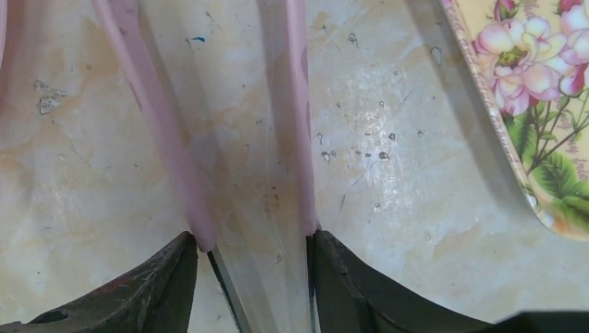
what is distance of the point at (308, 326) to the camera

15.6 centimetres

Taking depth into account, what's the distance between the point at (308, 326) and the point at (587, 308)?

11.2 centimetres

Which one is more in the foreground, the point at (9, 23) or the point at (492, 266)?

the point at (9, 23)

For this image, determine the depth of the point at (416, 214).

15.3 centimetres

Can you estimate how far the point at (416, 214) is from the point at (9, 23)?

15.9 centimetres

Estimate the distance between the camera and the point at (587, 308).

16.5 centimetres

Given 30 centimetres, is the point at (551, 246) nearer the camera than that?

yes

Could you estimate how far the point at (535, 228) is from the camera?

15.8 centimetres

